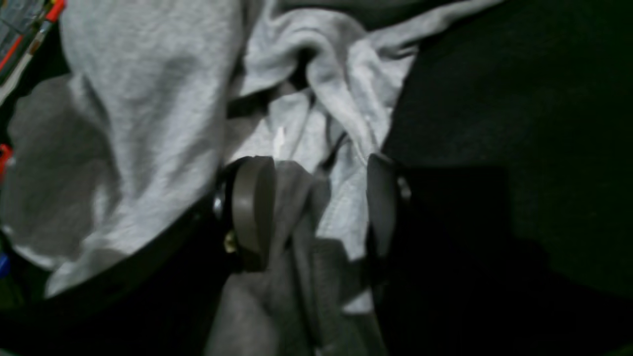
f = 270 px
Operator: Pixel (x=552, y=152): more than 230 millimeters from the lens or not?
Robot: No
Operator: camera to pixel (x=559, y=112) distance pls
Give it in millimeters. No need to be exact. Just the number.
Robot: 110
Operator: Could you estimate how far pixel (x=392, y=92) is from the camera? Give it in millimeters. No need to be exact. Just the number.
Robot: 127
